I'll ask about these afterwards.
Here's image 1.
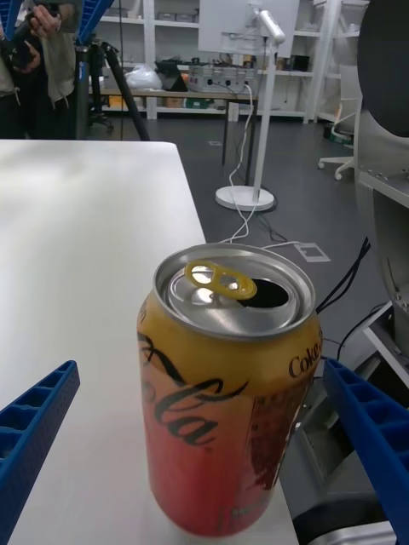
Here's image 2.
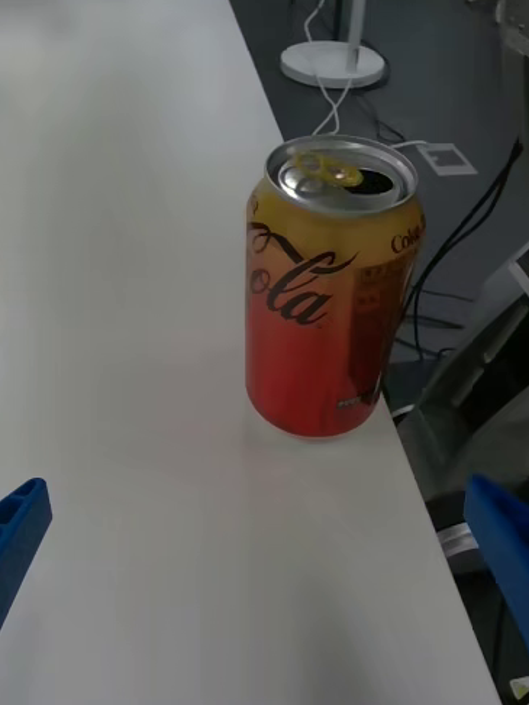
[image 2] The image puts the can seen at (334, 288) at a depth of 19.9 centimetres.
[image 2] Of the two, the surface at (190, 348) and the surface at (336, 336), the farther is the surface at (190, 348).
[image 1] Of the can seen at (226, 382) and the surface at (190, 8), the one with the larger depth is the surface at (190, 8).
